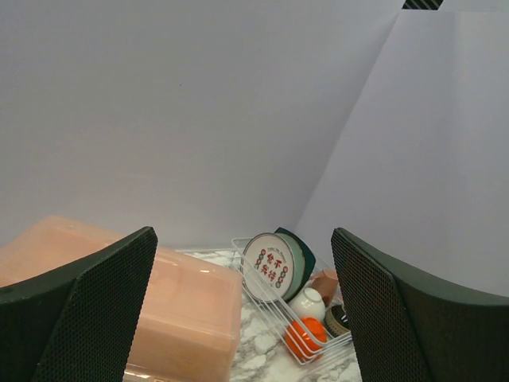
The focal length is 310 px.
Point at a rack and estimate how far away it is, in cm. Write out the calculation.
Location: (278, 316)
Edge pixels: (231, 261), (335, 359)
Size in the image = sqrt((335 - 231)**2 + (359 - 261)**2) = 143 px
Real size ~ 42.5 cm
Depth = focal length * real size / size in the image = 310 * 42.5 / 143 = 92.1 cm
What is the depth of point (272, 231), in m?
1.22
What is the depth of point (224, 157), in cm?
92.7
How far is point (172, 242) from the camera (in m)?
0.98
